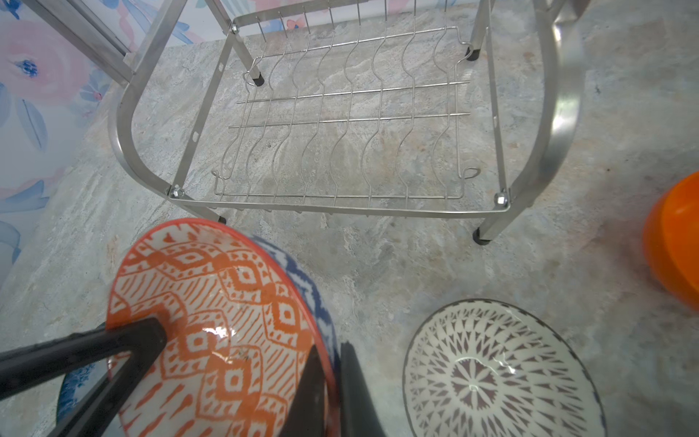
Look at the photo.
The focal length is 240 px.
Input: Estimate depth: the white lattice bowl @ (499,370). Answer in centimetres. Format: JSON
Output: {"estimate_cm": 21.0}
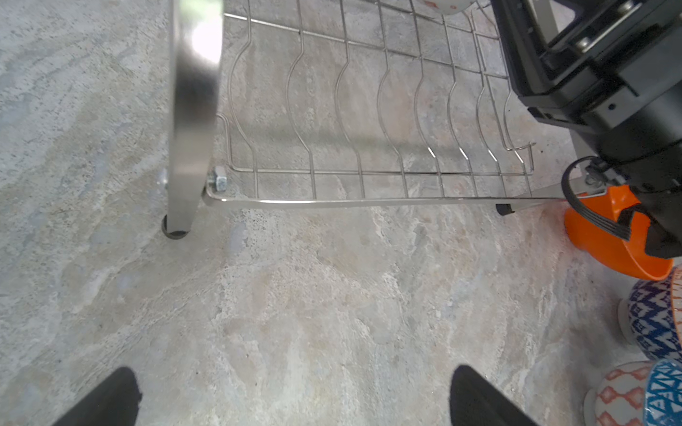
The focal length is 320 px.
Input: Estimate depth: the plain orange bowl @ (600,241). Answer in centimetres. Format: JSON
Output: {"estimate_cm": 36.1}
